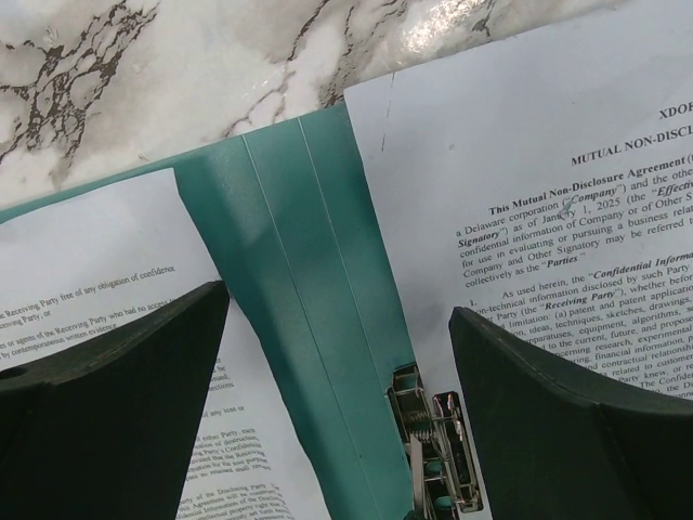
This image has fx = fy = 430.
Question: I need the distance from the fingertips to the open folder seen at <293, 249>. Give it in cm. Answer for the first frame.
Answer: 3.1cm

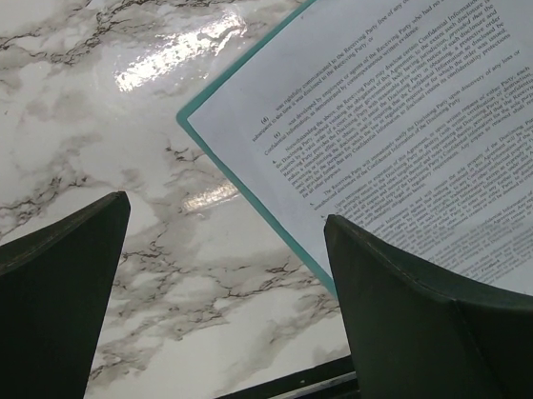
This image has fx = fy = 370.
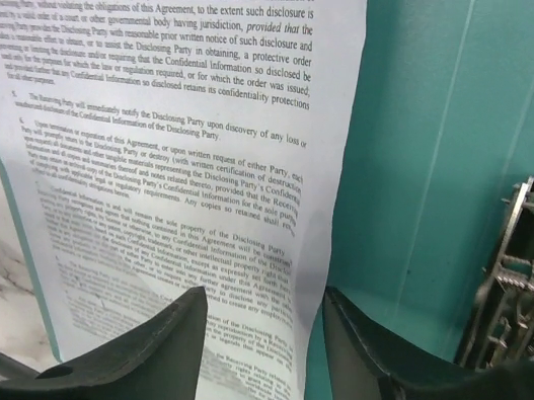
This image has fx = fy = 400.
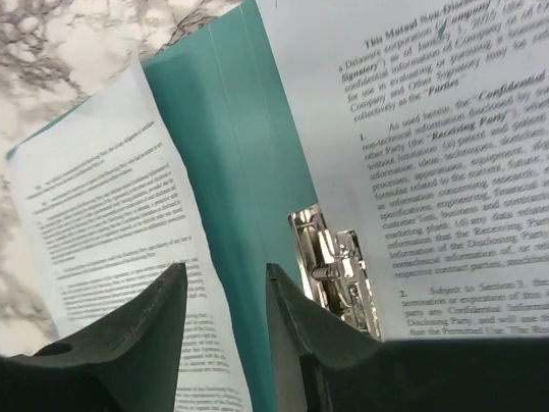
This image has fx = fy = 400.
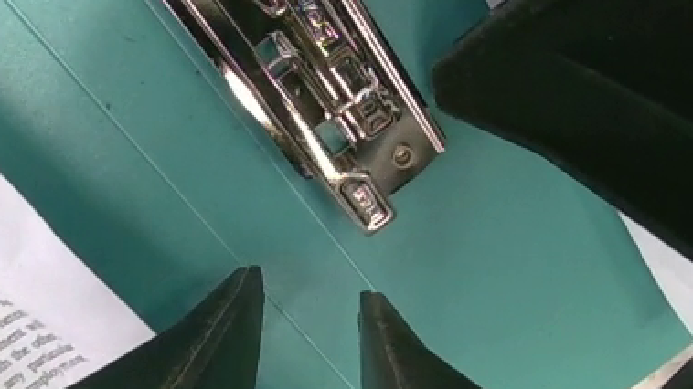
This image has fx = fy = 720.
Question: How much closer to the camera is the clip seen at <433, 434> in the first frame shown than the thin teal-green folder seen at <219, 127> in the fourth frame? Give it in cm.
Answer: 3.4cm

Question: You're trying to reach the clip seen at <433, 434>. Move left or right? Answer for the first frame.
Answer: right

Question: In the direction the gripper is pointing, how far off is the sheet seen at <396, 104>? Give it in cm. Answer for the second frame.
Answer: 11.1cm

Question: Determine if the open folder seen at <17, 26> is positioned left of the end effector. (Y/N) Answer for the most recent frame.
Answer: Y

